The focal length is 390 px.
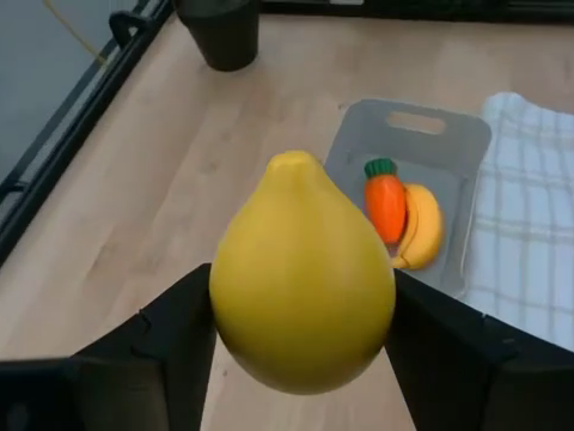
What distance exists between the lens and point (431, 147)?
41.2cm

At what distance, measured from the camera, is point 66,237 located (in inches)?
17.48

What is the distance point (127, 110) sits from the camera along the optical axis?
54.7 centimetres

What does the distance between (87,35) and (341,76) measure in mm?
2152

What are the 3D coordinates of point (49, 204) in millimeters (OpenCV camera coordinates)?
(-300, -14, 473)

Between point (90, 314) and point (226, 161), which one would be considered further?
point (226, 161)

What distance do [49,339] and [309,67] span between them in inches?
18.24

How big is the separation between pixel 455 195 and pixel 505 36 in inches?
10.99

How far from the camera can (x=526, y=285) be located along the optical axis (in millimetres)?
349

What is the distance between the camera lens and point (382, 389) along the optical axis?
12.90 inches

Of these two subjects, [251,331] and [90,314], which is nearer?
[251,331]

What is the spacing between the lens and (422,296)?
3.42 inches

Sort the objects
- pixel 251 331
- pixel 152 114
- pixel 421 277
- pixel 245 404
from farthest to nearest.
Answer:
pixel 152 114 > pixel 421 277 > pixel 245 404 > pixel 251 331

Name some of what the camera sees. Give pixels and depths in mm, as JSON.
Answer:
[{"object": "yellow lemon", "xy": [301, 275], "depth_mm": 73}]

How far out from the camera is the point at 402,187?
392 mm

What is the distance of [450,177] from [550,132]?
0.124 metres

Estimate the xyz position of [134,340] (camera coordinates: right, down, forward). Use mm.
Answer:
(-26, 21, 63)

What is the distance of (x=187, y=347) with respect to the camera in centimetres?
7.2
